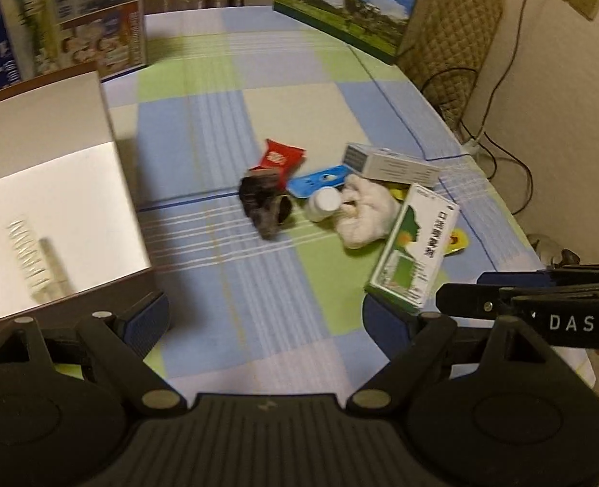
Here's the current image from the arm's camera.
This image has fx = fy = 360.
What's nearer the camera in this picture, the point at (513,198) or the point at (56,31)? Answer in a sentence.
The closer one is the point at (56,31).

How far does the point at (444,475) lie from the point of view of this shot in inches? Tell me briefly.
Estimated at 2 in.

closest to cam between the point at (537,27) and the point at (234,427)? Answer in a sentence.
The point at (234,427) sits closer.

